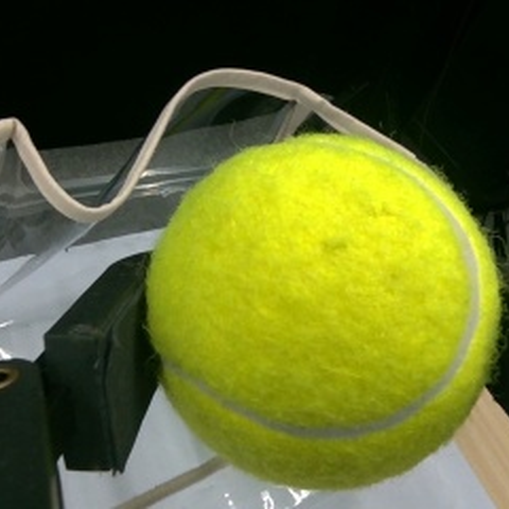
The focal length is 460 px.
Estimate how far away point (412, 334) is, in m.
0.07
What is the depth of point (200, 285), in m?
0.07
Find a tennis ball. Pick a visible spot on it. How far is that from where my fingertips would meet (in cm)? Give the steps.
Where the fingertips would meet: pixel (311, 280), depth: about 11.2 cm
Tennis ball: pixel (323, 285), depth: about 6.9 cm
Forward = object depth - fingertip depth = 6.9 - 11.2 = -4.3 cm
Right of the fingertips: about -0.2 cm
Down from the fingertips: about -0.2 cm
Straight-line distance = sqrt(forward^2 + right^2 + down^2) = sqrt((-4.3)^2 + (-0.2)^2 + (-0.2)^2) = 4.3 cm
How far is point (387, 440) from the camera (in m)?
0.07
